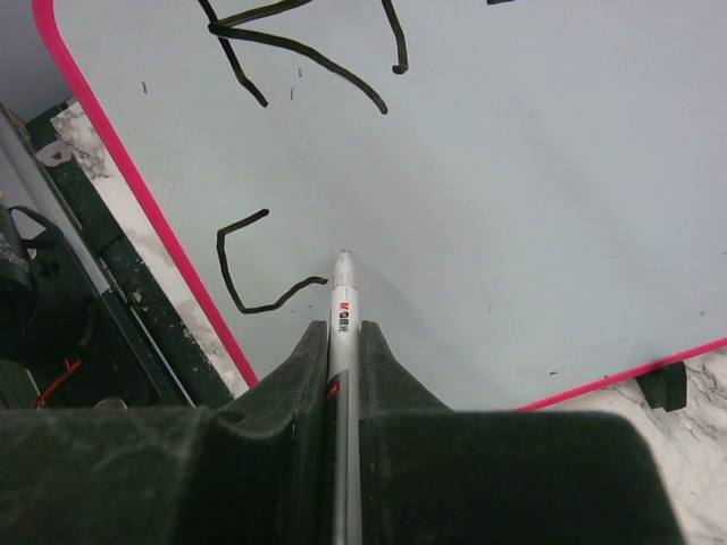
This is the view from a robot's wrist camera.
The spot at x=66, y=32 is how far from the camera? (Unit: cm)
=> 14.6 cm
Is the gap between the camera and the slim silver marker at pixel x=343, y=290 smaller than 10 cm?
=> no
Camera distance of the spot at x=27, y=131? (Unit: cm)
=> 47.0 cm
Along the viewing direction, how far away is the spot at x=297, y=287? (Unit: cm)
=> 20.6 cm
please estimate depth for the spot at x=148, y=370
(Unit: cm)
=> 33.5 cm
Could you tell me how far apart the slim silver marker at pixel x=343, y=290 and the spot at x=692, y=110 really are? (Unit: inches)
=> 7.0 in
